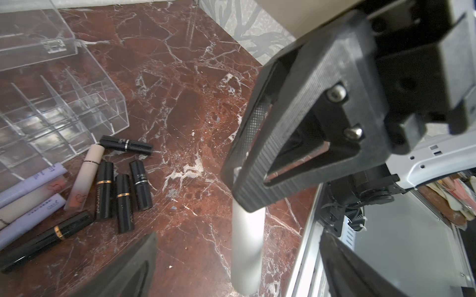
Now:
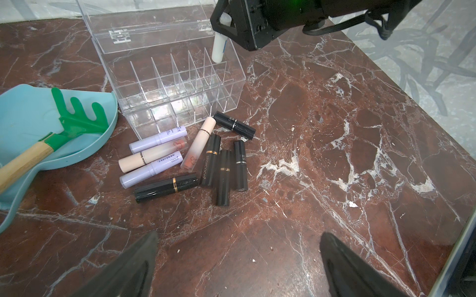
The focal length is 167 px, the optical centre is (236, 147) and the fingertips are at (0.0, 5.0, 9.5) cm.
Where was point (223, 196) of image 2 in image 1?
[126, 222]
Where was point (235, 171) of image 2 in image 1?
[136, 193]
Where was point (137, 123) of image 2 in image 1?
out of view
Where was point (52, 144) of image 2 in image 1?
out of view
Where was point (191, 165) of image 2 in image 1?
[78, 204]
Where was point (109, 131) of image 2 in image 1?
out of view
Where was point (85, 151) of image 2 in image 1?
out of view
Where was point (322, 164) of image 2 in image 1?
[223, 158]
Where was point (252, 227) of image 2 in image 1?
[164, 238]
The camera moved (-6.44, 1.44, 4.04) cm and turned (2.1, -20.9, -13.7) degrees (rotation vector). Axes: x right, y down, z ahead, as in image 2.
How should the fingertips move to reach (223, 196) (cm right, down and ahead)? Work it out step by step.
In image 1: (126, 222)
Lens distortion: small
Without the rotation = (126, 222) rotated by (-2.1, 20.9, 13.7) degrees = (185, 199)
Shift in x = 185 - 223 = -38 px
Pixels from centre = 185 - 236 = -51 px
Depth = (focal length × move right - pixels from centre × move ahead) / shift = (167 × (-6.44) - (-51) × 4.04) / (-38) = (-1075.48 - (-206.04)) / (-38) = -869.44 / (-38) = 22.9 cm
Right of the camera ≈ -1.8 cm
Down from the camera ≈ 6.3 cm
Offset = (right, down, depth) - fingertips = (-1.8, 6.3, 22.9) - (0.0, 5.0, 9.5) = (-1.8, 1.3, 13.4) cm
Between the fingers? no
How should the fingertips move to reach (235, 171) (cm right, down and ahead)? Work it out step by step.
In image 1: (136, 193)
Lens distortion: small
Without the rotation = (136, 193) rotated by (-2.1, 20.9, 13.7) degrees = (198, 178)
Shift in x = 198 - 235 = -37 px
Pixels from centre = 198 - 236 = -38 px
Depth = (focal length × move right - pixels from centre × move ahead) / shift = (167 × (-6.44) - (-38) × 4.04) / (-37) = (-1075.48 - (-153.52)) / (-37) = -921.96 / (-37) = 24.9 cm
Right of the camera ≈ -0.2 cm
Down from the camera ≈ 3.4 cm
Offset = (right, down, depth) - fingertips = (-0.2, 3.4, 24.9) - (0.0, 5.0, 9.5) = (-0.2, -1.6, 15.4) cm
Between the fingers? no
